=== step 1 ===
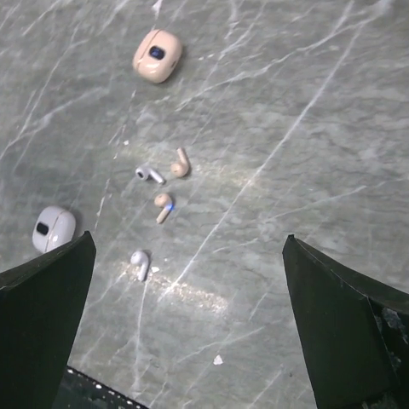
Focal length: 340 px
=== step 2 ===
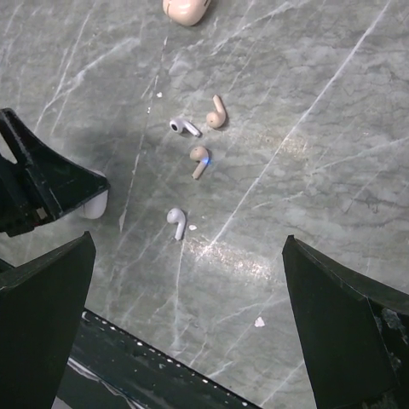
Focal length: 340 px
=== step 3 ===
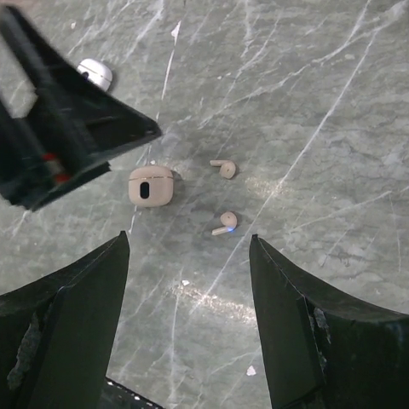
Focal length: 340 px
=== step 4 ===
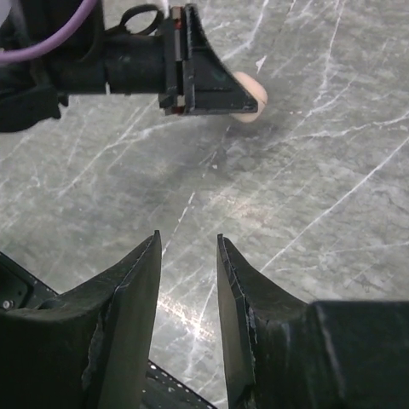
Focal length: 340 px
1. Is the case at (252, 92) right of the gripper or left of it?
right
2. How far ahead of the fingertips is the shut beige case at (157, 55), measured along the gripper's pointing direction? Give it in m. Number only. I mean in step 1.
0.256
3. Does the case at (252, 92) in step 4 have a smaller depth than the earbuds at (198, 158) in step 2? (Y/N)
N.
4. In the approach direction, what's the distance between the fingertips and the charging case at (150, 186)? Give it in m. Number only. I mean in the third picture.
0.164
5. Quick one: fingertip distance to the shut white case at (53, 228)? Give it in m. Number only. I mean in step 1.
0.263
